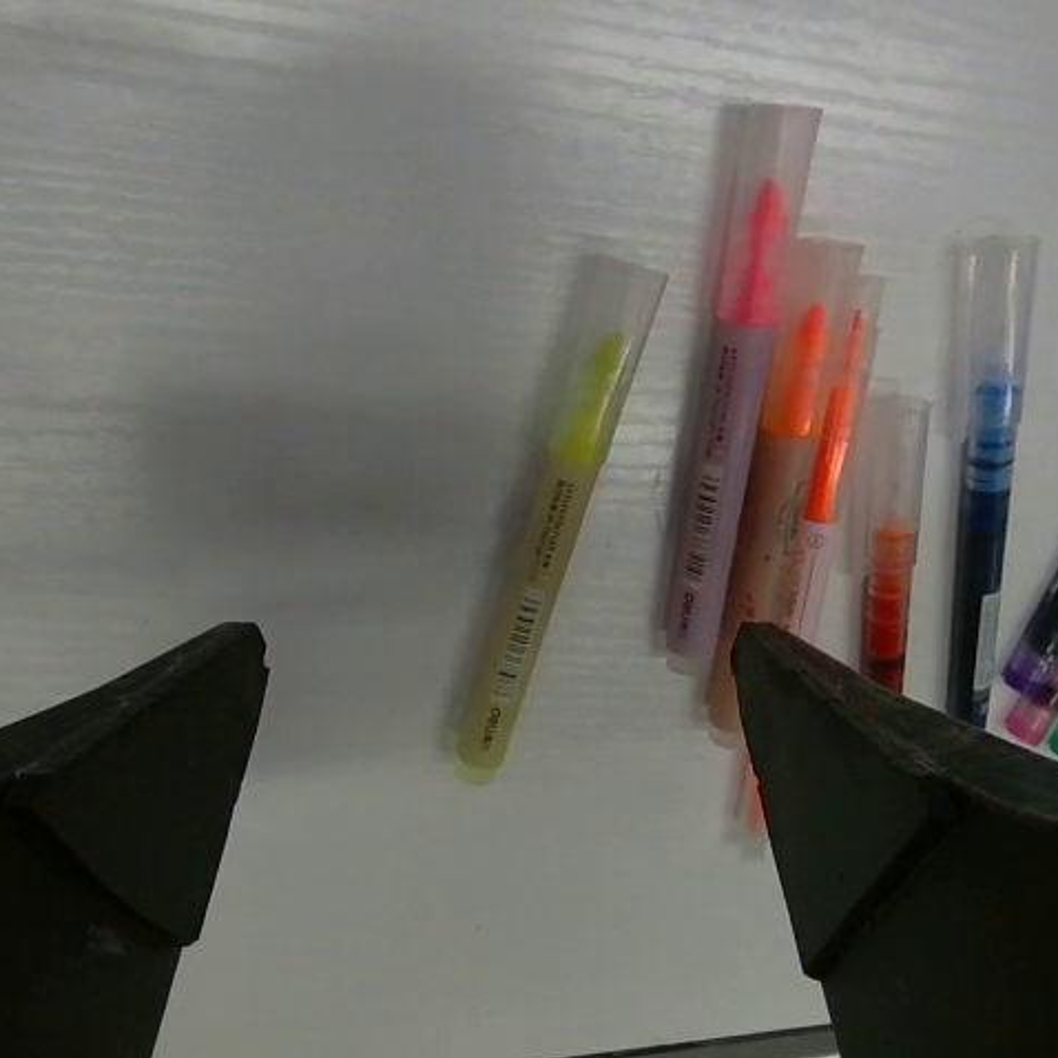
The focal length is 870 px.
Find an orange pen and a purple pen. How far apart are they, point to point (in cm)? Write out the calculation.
Orange pen: at (822, 275), depth ≈ 17.2 cm
Purple pen: at (769, 178), depth ≈ 16.2 cm
Gap in the image plane ≈ 2.0 cm
Depth gap = 17.2 - 16.2 = 1.0 cm
Total distance = sqrt(gap in the image plane^2 + depth gap^2) = sqrt(2.0^2 + 1.0^2) = 2.2 cm
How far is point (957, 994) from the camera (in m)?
0.074
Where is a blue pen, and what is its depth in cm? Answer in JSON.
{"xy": [994, 264], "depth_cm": 18.1}
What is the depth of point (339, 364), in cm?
16.0
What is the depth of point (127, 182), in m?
0.140
